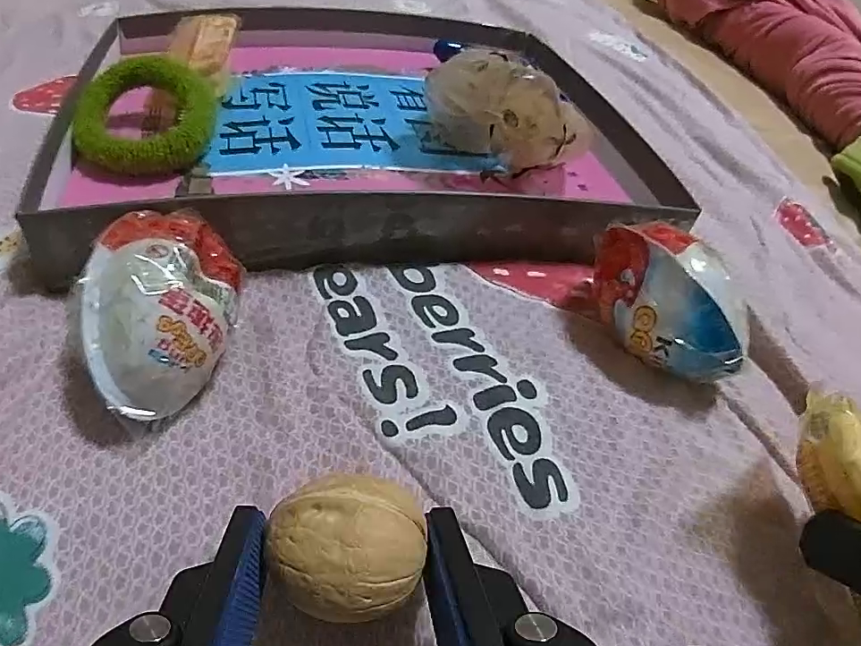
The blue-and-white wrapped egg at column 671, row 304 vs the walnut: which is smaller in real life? walnut
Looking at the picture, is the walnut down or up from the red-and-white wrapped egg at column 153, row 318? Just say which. down
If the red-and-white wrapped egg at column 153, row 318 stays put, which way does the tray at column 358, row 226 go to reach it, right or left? left
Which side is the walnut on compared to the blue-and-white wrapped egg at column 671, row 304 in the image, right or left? left
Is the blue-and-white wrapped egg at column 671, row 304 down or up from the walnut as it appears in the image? up
